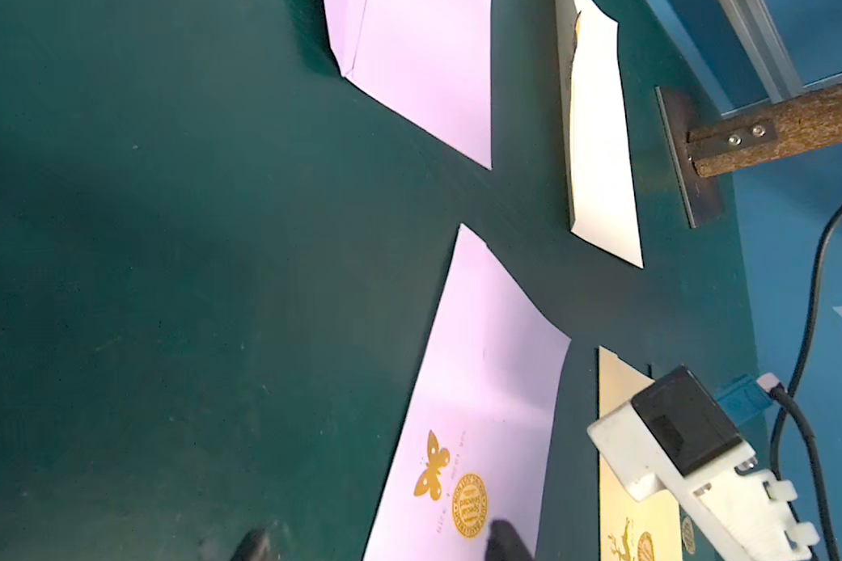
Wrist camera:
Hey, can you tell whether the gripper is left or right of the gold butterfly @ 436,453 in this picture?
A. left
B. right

A

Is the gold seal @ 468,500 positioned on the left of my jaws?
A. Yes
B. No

B

